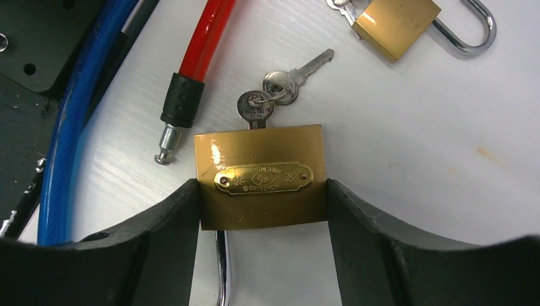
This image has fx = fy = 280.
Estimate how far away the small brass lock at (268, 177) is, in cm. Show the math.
True size ≈ 6.3 cm
Edges: (199, 183), (325, 173)
Apparent size = √((325 - 199)² + (183 - 173)²) = 126 px
Distance = focal length × true size / apparent size = 280 × 6.3 / 126 = 14.0 cm
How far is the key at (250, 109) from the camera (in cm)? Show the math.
True size ≈ 1.9 cm
Edges: (237, 109), (273, 109)
Apparent size = 273 - 237 = 36 px
Distance = focal length × true size / apparent size = 280 × 1.9 / 36 = 14.8 cm
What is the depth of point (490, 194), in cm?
15.4
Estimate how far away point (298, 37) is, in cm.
15.2
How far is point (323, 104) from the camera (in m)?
0.15
